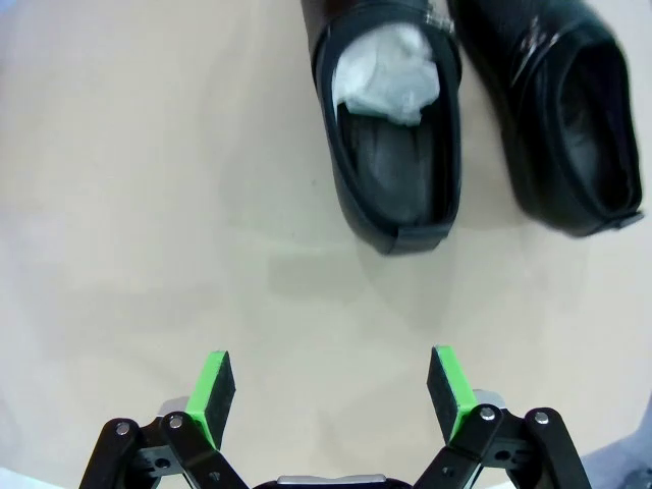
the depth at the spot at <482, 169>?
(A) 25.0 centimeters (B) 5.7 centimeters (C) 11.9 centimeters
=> A
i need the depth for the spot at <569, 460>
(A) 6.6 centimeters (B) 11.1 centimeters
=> A
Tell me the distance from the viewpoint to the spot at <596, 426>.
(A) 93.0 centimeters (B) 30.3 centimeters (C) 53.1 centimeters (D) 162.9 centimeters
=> B
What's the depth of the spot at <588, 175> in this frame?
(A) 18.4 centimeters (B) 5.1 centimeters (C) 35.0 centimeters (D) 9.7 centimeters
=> A
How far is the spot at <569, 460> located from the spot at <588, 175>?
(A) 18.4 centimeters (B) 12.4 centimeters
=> A
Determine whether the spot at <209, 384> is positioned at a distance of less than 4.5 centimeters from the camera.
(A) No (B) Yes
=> A
